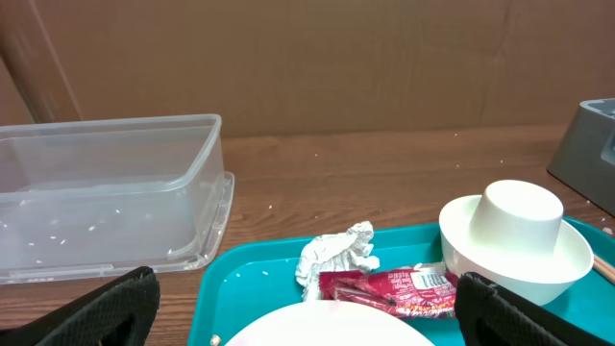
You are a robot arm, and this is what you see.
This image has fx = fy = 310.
Q1. What's the sideways correction so the jaws line up with the red wrapper located at column 410, row 292 in millimeters? Number only. Count left as positive.
A1. -91

Q2. how far in front of the tool tip is the red wrapper located at column 410, row 292, along the approach
(Unit: millimeters) Number only.
A2. 129

Q3. I'm the arm. In my wrist camera, how far is the red wrapper located at column 410, row 292 above or below where I'm pointing in millimeters? Number only. Use signs: + is down.
A3. 142

